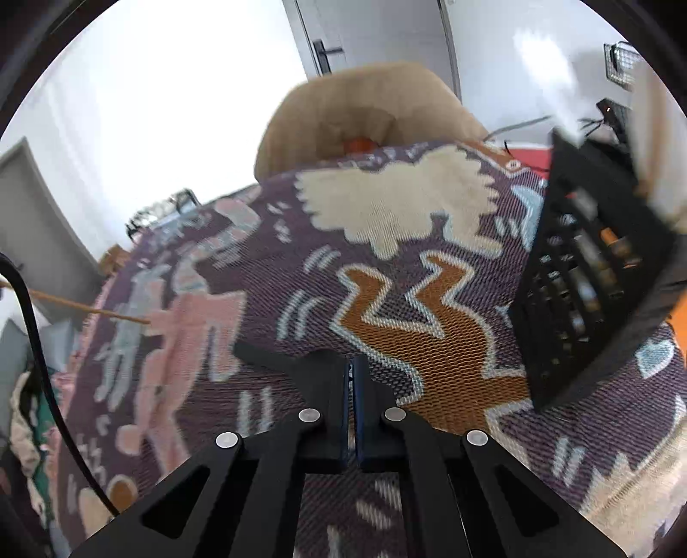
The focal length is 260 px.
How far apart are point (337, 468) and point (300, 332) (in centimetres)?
11.7

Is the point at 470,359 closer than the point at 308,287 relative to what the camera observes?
Yes

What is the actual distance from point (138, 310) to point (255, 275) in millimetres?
176

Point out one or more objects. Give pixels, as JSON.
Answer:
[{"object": "black slotted utensil holder", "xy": [597, 292]}, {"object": "long thin rod", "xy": [86, 307]}, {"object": "black cable", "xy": [36, 345]}]

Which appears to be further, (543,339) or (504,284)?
(504,284)

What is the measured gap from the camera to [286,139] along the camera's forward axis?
52.7 centimetres

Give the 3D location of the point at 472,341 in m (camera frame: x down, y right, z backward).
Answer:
(0.027, 0.074, -0.143)

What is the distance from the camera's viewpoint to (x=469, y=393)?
123mm

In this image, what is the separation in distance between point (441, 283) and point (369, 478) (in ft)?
0.430

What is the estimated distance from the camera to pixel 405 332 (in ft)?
0.519

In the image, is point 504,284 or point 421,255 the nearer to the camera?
point 504,284

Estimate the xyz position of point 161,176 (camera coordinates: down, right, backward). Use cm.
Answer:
(-82.6, -129.2, -135.7)

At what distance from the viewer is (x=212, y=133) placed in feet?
4.032

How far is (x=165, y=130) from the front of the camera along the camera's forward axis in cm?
113.1

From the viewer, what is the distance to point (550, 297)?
3.70 inches

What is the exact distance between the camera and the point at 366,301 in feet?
0.593

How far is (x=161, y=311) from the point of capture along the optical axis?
23.3 cm

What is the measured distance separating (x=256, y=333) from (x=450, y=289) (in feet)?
0.462
